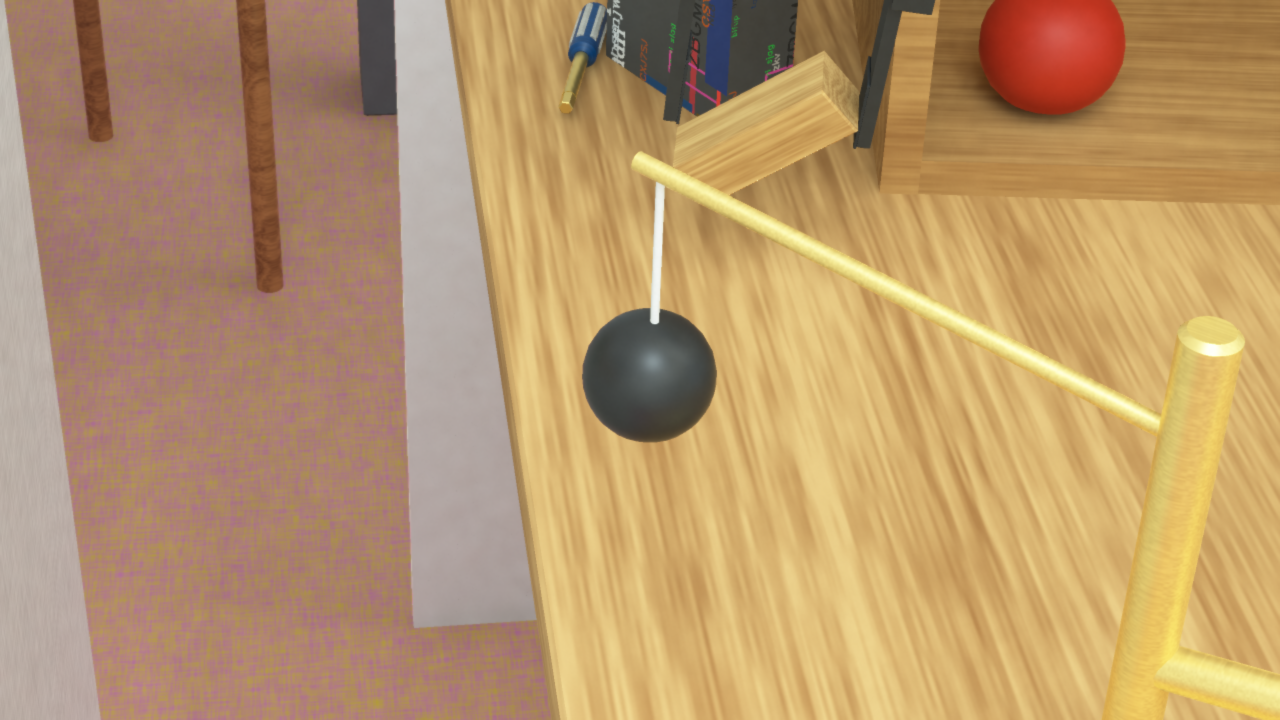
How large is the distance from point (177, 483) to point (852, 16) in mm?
1220

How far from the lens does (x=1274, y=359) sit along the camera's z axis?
38.98 inches

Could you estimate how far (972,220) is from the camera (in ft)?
3.512

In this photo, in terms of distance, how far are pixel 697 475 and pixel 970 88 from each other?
0.307 metres

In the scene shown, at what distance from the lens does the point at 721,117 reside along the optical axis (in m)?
0.971

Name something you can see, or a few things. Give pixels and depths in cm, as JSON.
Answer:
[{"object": "ball", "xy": [649, 375], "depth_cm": 69.3}, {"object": "block", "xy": [769, 126], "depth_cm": 95.1}]

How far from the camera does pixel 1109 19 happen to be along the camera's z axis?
3.554ft

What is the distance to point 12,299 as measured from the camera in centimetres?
133.6

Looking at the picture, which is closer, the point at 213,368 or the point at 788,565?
the point at 788,565

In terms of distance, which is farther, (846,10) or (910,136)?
(846,10)

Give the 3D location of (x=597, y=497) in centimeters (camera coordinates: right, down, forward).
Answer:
(-1.6, 5.1, 90.3)

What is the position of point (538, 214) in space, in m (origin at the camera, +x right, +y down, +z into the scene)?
(-0.045, -0.064, 1.063)

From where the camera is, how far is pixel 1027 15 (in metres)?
1.079

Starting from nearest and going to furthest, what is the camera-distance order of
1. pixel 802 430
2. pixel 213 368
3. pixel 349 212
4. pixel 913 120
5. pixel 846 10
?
pixel 802 430 → pixel 913 120 → pixel 846 10 → pixel 213 368 → pixel 349 212

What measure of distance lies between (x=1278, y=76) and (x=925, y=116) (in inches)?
7.94

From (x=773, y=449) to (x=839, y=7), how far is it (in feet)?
1.231

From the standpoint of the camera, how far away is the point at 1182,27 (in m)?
1.190

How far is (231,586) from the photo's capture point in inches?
85.09
